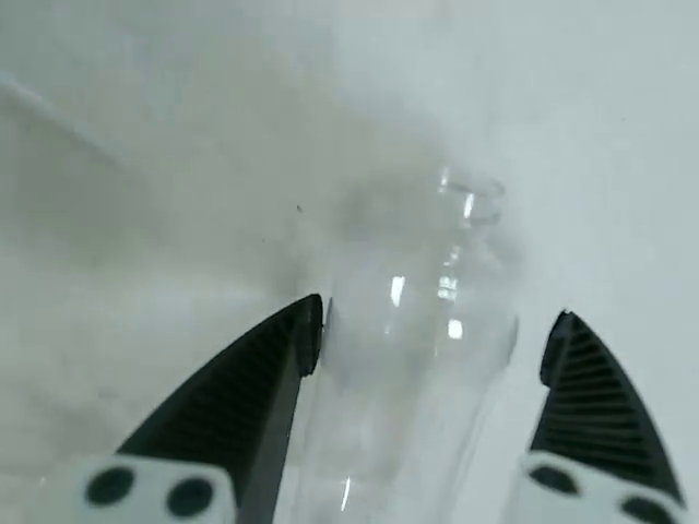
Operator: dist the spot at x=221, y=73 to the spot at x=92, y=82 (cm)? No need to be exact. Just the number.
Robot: 3
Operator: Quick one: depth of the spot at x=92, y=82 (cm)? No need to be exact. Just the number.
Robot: 12
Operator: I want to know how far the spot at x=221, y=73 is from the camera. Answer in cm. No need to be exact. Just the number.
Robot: 12
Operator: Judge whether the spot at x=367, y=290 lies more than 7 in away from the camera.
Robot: No
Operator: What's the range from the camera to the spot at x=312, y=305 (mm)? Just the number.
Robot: 126
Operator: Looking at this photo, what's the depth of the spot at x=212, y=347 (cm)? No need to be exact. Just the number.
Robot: 14
